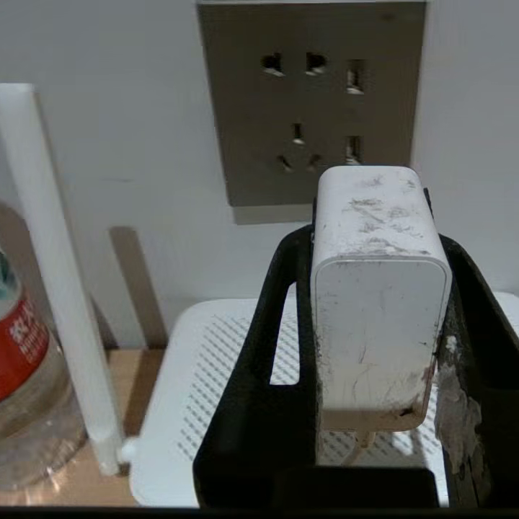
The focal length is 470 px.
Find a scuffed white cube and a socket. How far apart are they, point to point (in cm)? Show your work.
Scuffed white cube: at (380, 303), depth ≈ 9.9 cm
Socket: at (242, 109), depth ≈ 20.2 cm
Gap in the image plane ≈ 9.0 cm
Depth gap = 20.2 - 9.9 = 10.3 cm
Straight-line distance = √(gap in the image plane² + depth gap²) = √(9.0² + 10.3²) = 13.7 cm
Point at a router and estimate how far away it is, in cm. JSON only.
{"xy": [207, 360], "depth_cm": 25.4}
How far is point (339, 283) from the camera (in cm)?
9.6
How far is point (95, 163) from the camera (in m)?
0.223
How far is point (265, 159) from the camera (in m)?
0.217
